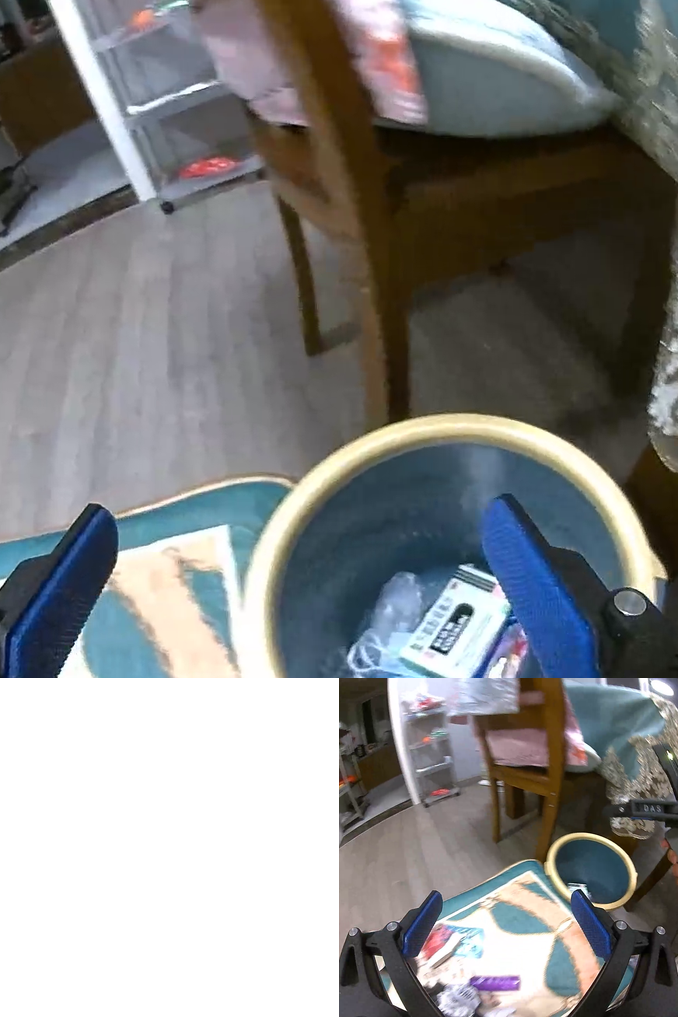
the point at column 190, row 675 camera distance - 25.8 cm.
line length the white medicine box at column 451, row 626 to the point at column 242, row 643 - 23.4 cm.
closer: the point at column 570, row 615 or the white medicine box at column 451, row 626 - The point at column 570, row 615.
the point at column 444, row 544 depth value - 44.0 cm.
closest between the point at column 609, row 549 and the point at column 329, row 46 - The point at column 329, row 46.
